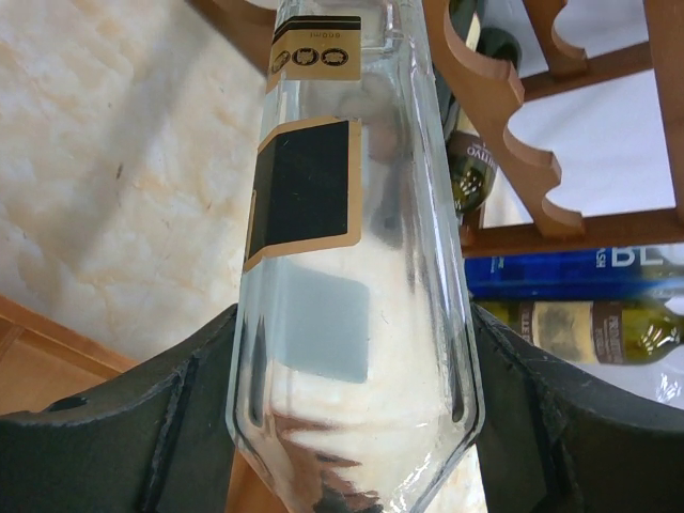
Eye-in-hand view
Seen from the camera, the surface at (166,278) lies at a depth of 25.9 cm.
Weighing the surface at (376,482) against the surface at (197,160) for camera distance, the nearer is the surface at (376,482).
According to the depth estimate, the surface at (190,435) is 9.0 cm from the camera.
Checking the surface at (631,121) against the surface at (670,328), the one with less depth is the surface at (670,328).
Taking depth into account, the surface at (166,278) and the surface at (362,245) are 18.2 cm apart.
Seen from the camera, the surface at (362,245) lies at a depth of 10.9 cm.
